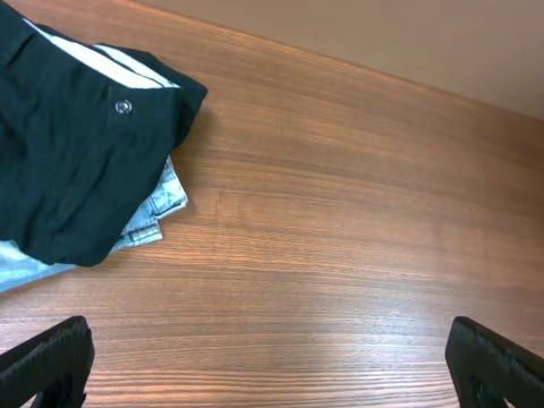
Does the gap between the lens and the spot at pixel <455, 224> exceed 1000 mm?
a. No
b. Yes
a
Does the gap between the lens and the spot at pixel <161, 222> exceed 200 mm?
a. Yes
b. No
a
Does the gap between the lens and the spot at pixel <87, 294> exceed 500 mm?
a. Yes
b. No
b
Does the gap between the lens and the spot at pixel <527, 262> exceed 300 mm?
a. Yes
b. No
a
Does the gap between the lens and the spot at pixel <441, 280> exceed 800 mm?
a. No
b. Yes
a
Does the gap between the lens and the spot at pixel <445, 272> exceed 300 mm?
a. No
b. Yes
b
